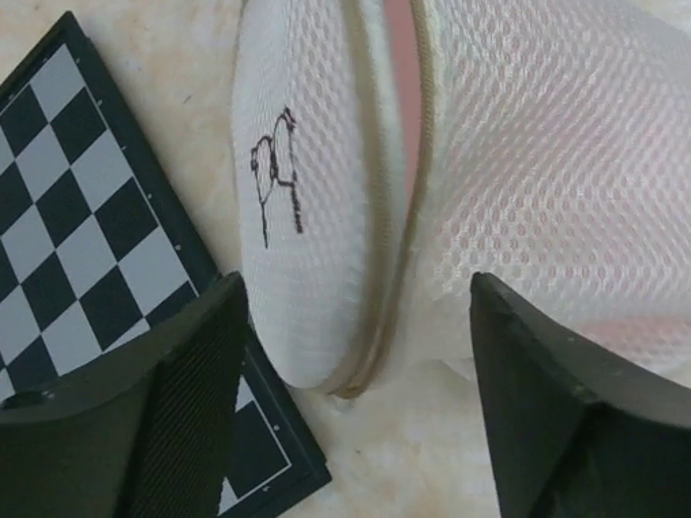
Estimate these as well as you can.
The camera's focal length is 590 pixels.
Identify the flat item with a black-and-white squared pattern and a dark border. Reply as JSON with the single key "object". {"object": "checkerboard"}
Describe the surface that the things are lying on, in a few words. A smooth beige surface
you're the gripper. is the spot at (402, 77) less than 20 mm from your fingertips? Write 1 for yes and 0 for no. 0
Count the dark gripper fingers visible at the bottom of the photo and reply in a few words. Two gripper fingers
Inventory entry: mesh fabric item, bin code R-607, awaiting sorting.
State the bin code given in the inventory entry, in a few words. R-607
